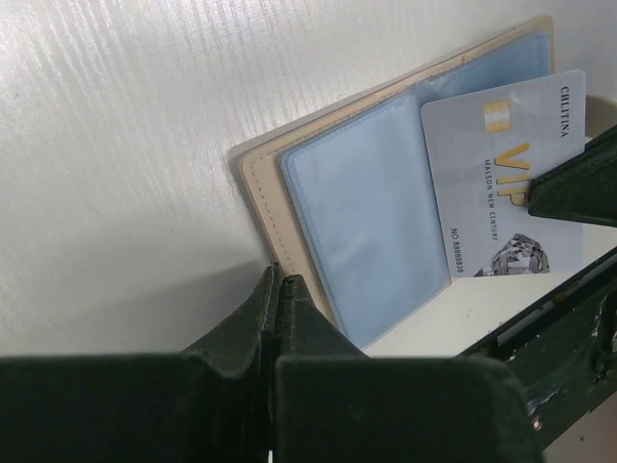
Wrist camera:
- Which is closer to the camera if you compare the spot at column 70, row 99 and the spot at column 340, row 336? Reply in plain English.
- Of the spot at column 70, row 99 and the spot at column 340, row 336, the camera is closer to the spot at column 340, row 336.
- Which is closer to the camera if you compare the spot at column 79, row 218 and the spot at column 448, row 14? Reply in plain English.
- Of the spot at column 79, row 218 and the spot at column 448, row 14, the camera is closer to the spot at column 79, row 218.
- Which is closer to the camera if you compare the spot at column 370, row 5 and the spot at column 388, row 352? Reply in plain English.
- Of the spot at column 370, row 5 and the spot at column 388, row 352, the camera is closer to the spot at column 370, row 5.
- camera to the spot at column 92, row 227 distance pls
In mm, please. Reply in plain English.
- In this image, the depth of the spot at column 92, row 227 is roughly 121 millimeters.
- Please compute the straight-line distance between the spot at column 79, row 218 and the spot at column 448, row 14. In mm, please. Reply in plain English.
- The 3D distance between the spot at column 79, row 218 and the spot at column 448, row 14 comes to 153 millimeters.
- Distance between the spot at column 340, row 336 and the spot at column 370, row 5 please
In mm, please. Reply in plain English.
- In the real scene, the spot at column 340, row 336 and the spot at column 370, row 5 are separated by 117 millimeters, point to point.
